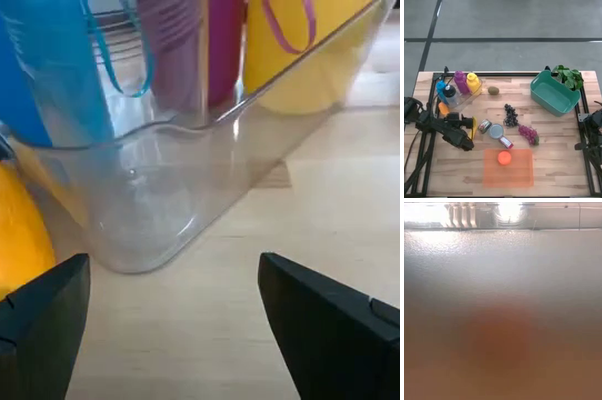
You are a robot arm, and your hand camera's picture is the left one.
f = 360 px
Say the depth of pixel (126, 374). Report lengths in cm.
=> 16.4
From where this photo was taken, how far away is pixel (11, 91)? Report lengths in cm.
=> 16.4
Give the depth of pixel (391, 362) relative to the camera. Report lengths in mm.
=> 62
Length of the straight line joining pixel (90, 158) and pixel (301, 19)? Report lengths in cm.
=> 14.6
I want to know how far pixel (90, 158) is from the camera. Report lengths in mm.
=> 131
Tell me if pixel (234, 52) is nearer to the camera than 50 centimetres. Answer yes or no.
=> Yes.
